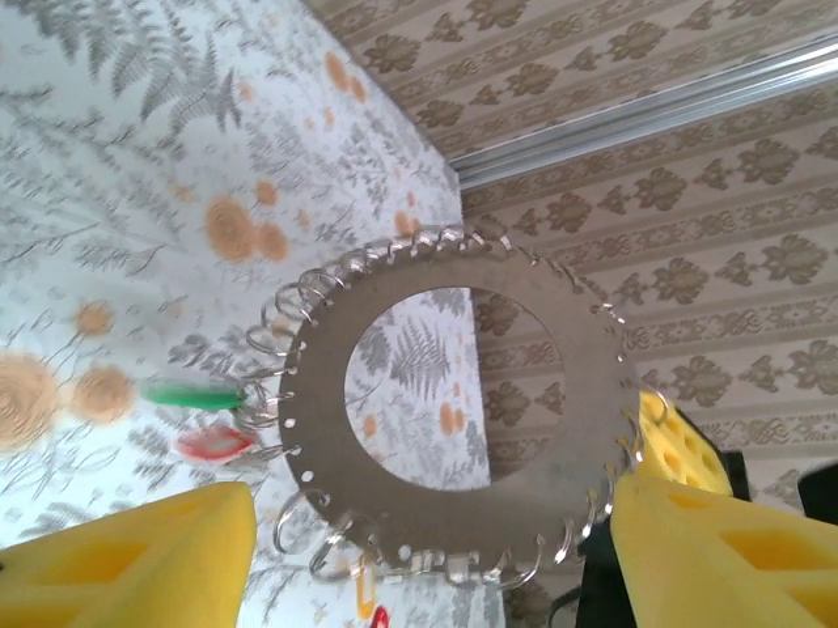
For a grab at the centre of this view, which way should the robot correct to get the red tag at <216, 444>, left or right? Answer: left
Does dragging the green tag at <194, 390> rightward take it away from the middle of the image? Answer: no
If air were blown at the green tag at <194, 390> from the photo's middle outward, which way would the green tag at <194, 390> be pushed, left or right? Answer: left
